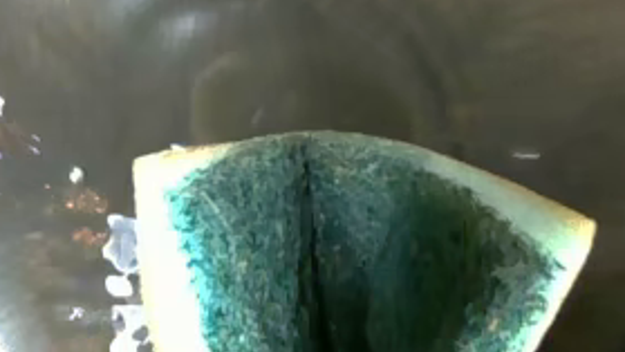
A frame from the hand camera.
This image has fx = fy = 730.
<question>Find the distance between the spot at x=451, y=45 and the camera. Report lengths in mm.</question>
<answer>135 millimeters</answer>
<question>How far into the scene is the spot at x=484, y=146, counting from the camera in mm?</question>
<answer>140 millimeters</answer>
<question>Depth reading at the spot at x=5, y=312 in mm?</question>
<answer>143 millimeters</answer>
